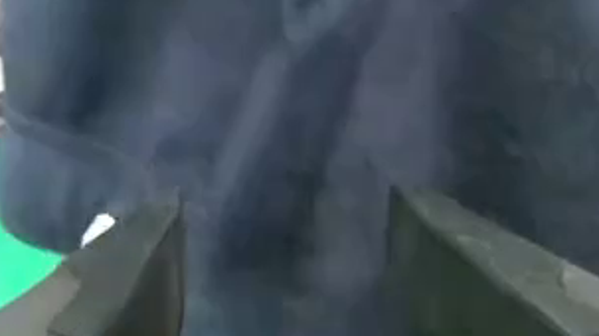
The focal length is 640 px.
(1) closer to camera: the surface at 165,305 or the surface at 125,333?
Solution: surface at 125,333
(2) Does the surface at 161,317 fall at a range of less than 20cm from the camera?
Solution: yes
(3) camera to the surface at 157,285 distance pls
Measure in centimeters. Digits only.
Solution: 8.4
